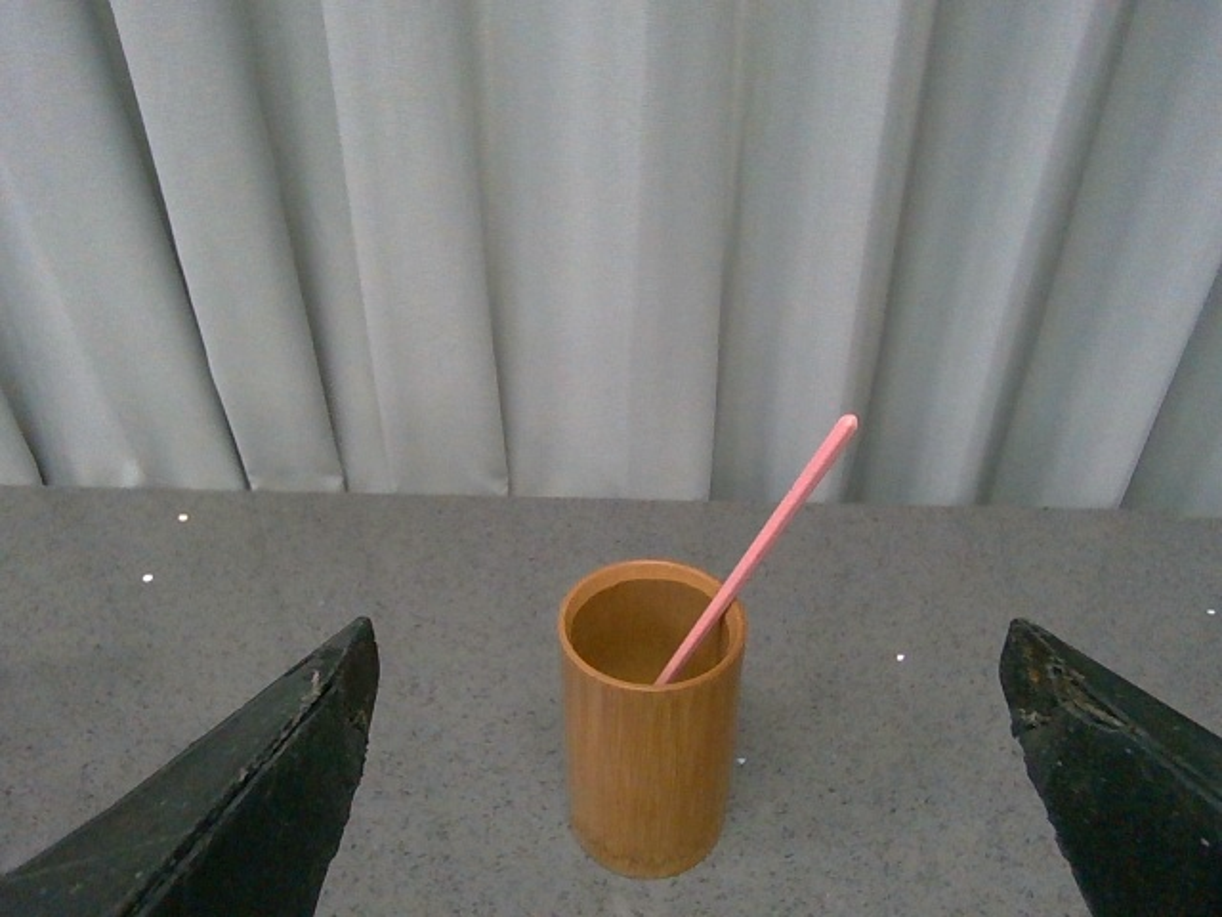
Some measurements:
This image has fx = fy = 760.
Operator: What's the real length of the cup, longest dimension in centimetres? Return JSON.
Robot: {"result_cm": 14.7}
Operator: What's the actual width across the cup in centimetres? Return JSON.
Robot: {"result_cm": 7.3}
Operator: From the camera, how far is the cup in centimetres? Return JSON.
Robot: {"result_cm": 31.2}
